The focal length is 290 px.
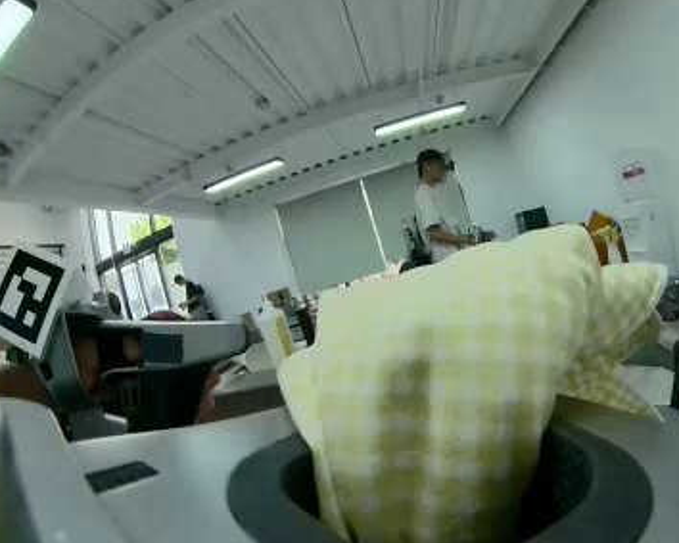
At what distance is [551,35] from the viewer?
5.920ft

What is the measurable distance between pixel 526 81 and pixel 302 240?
453.0 centimetres

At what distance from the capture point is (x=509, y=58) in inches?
95.46

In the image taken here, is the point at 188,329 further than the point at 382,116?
No

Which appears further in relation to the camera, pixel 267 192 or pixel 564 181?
pixel 267 192

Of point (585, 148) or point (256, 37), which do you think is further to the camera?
point (585, 148)

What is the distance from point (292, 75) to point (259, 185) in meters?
3.10

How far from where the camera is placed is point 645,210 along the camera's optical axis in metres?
1.35

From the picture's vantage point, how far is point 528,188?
3921mm

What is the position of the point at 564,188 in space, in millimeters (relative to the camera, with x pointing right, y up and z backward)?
(2808, 1058, -2824)

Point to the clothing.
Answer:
[445, 423]

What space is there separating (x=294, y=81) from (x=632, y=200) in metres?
3.28

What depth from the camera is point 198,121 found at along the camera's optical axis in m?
2.88

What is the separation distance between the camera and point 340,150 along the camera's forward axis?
4.67 m

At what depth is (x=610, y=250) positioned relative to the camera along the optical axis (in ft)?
4.36

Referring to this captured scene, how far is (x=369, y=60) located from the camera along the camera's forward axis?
7.910ft

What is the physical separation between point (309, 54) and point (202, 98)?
1088 millimetres

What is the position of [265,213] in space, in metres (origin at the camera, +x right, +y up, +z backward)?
(-1.404, 1.049, -5.601)
